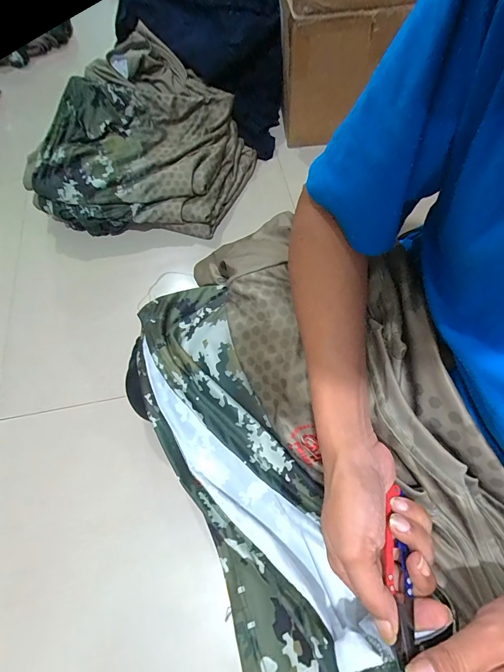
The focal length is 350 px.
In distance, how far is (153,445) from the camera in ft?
1.823

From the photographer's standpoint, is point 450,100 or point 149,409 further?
point 149,409

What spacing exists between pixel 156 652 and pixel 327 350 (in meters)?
0.463

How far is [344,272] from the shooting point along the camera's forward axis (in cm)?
34.2

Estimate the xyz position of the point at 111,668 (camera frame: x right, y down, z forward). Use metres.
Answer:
(-0.179, 0.423, 0.447)

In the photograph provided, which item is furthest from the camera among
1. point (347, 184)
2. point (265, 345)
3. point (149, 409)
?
point (149, 409)

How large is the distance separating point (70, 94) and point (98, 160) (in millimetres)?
114

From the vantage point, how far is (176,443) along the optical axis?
0.454 meters

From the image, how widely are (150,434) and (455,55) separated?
559 millimetres

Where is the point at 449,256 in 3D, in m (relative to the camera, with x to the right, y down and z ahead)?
(0.161, -0.065, 0.286)

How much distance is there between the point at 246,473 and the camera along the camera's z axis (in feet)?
1.437

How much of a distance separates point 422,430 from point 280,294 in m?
0.211

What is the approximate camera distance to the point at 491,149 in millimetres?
220

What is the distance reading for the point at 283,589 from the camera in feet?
1.083

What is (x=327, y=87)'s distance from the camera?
2.437 feet

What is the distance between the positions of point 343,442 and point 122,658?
44.0 centimetres

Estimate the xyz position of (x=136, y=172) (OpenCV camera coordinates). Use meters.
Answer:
(-0.222, -0.314, 0.675)

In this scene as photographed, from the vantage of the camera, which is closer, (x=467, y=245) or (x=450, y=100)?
(x=450, y=100)

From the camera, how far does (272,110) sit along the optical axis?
84.4 centimetres

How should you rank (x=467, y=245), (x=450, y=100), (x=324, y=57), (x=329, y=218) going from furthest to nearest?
(x=324, y=57)
(x=329, y=218)
(x=467, y=245)
(x=450, y=100)

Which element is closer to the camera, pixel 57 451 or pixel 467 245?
pixel 467 245

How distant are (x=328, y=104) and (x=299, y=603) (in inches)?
35.01

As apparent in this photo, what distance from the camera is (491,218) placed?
0.237m
